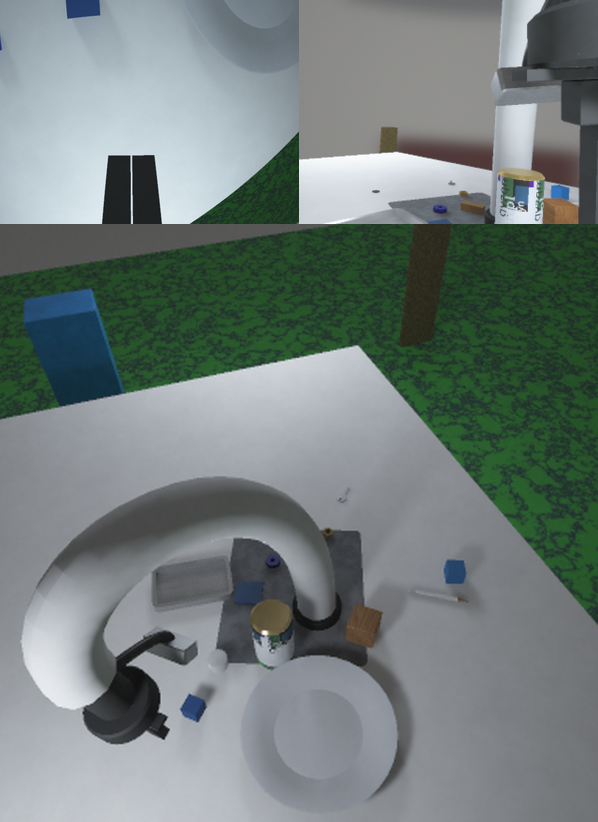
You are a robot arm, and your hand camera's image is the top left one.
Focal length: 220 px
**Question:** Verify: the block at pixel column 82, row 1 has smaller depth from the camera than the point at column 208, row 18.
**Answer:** yep

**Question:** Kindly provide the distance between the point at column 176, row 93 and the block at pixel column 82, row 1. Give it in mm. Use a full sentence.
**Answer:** The real-world distance between the point at column 176, row 93 and the block at pixel column 82, row 1 is approximately 138 millimetres.

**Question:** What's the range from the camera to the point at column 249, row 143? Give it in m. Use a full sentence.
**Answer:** The z-distance from the camera to the point at column 249, row 143 is 0.306 metres.

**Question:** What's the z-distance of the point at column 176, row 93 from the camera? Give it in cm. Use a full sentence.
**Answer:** The point at column 176, row 93 appears at a camera distance of 24.2 centimetres.

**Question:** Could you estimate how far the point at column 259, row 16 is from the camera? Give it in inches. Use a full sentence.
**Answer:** Along the camera's viewing axis, the point at column 259, row 16 is 8.5 inches out.

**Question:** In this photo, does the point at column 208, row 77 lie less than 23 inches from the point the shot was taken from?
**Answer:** yep

